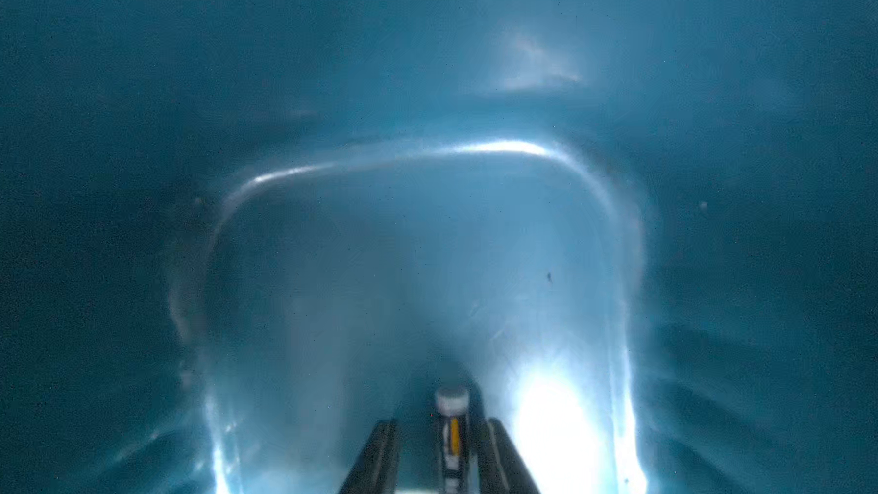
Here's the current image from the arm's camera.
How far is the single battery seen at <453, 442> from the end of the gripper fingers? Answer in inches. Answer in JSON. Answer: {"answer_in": 0.1}
